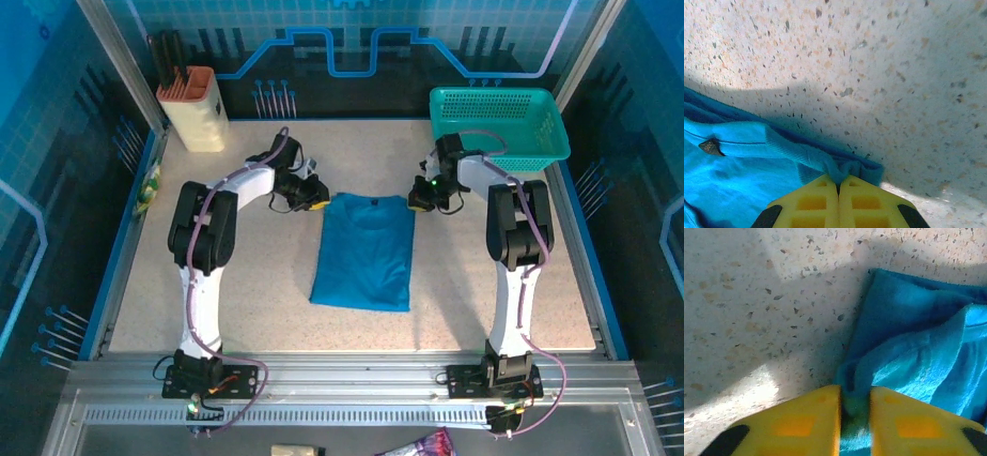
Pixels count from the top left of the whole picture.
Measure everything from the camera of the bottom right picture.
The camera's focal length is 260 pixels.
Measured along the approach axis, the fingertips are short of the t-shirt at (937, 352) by 2.8 cm.
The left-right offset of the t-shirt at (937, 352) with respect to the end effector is 3.8 cm right.
